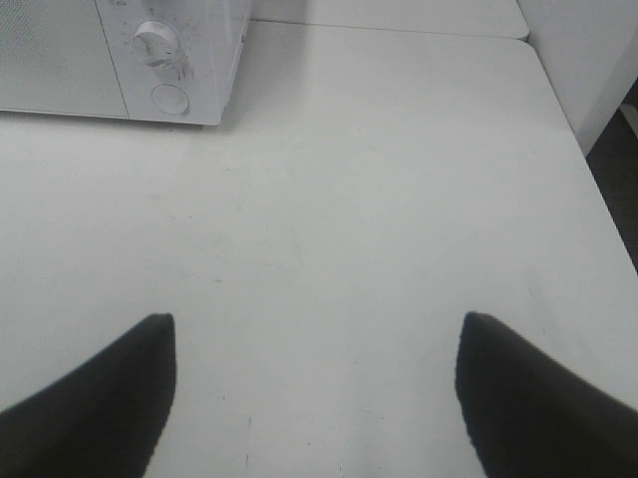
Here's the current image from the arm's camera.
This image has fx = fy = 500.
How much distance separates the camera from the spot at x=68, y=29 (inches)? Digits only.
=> 17.3
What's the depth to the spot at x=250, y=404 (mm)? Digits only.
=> 350
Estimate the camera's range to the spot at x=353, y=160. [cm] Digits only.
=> 51.7
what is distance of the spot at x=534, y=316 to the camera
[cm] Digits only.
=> 41.0
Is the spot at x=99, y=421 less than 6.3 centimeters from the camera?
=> no
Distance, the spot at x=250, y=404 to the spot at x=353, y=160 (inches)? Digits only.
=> 10.5
